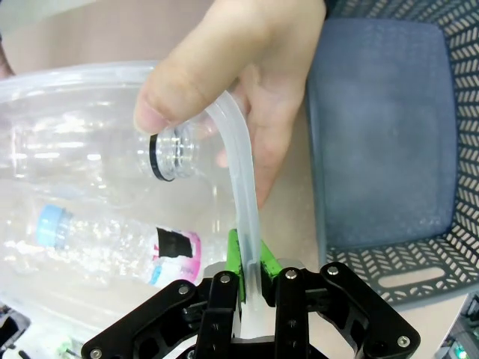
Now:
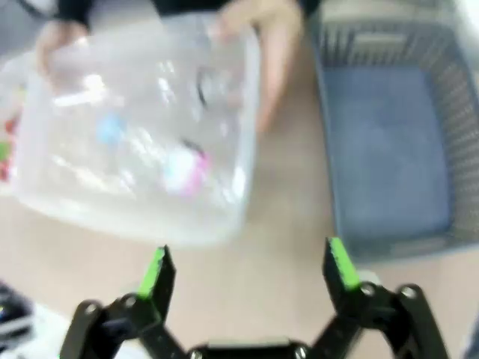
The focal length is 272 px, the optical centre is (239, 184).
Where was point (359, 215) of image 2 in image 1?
[345, 219]
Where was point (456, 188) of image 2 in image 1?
[463, 188]
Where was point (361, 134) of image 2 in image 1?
[356, 117]
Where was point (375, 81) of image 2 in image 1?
[378, 42]
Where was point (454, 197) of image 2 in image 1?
[459, 199]
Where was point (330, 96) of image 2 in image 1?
[315, 61]
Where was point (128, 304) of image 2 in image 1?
on the gripper
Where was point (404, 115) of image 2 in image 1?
[413, 92]
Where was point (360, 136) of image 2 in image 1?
[353, 119]
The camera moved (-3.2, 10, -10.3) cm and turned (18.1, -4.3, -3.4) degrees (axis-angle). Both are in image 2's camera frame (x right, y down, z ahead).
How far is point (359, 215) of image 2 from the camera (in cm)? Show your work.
Same point in image 1: (345, 219)
Lens distortion: too large to triangulate
Depth ≈ 37.5 cm
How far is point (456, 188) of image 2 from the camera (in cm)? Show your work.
Same point in image 1: (463, 188)
Lens distortion: too large to triangulate
Depth ≈ 33.7 cm
